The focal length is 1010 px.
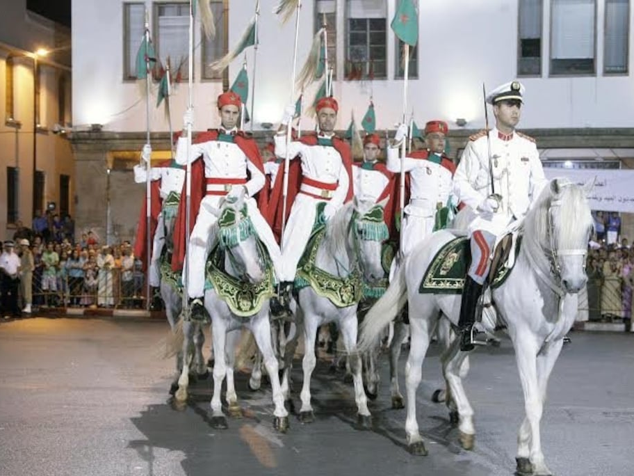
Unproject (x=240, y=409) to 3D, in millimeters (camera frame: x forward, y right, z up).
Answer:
(10845, -816, -1838)

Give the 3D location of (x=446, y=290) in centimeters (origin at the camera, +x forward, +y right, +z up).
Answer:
(903, 117, -47)

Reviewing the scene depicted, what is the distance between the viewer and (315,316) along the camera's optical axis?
35.3 ft

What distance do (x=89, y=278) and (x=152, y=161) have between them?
4.75 metres

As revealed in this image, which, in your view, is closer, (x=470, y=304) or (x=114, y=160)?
(x=470, y=304)

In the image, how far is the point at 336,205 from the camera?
38.2ft

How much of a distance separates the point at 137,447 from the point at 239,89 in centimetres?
978

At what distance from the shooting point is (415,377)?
9366 mm

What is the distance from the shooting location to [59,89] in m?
42.3

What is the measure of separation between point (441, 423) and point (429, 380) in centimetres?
304

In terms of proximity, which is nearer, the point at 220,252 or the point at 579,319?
the point at 220,252

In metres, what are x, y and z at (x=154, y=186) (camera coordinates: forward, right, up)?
(14.58, -2.33, 0.74)

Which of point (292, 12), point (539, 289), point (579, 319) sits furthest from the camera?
point (579, 319)

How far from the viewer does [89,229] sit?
29905 millimetres

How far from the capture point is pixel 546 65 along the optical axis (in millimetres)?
27607

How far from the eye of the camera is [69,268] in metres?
26.4

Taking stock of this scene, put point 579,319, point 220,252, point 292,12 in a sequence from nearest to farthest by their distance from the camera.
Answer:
1. point 220,252
2. point 292,12
3. point 579,319

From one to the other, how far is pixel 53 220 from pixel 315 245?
24.2 metres

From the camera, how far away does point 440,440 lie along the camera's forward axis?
31.8ft

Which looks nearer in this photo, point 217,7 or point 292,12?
point 292,12

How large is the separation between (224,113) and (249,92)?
53.7 feet

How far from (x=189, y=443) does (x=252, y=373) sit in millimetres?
3445

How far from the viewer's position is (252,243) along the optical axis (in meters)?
10.1
